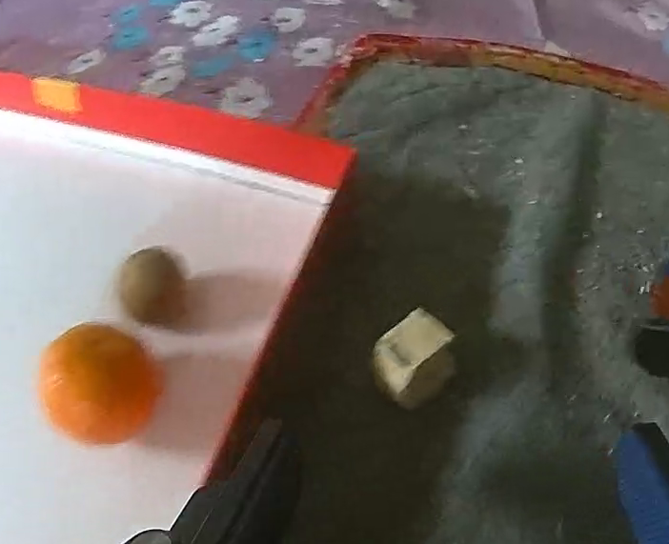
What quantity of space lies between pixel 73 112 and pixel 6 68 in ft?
0.330

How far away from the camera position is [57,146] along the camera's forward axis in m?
0.227

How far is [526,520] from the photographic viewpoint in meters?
0.145

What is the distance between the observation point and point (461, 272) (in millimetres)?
194

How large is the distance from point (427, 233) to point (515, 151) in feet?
0.193

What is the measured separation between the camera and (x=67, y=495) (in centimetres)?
14.5

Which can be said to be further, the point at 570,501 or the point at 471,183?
the point at 471,183

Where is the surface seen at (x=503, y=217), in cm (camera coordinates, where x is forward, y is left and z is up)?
(20.8, -6.1, 2.0)

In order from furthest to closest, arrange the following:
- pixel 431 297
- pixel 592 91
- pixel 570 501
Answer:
1. pixel 592 91
2. pixel 431 297
3. pixel 570 501

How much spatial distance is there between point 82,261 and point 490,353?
14.1 cm

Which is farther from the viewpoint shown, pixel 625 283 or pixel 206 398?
pixel 625 283

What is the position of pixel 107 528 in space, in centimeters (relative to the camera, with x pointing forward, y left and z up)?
(14.1, 6.5, -6.7)

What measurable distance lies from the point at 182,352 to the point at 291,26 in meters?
0.187

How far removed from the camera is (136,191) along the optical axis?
0.690ft

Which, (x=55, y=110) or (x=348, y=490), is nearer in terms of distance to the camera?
(x=348, y=490)

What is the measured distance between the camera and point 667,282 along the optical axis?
0.161m

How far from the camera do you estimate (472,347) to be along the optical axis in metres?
0.178

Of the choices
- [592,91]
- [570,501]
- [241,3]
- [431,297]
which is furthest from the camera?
[241,3]

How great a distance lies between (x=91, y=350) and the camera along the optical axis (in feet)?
0.457

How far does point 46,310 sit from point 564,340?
173mm

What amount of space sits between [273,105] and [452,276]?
4.51 inches

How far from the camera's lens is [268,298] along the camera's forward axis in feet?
0.602

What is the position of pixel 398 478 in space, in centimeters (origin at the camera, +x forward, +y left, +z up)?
(15.3, -1.6, -5.6)
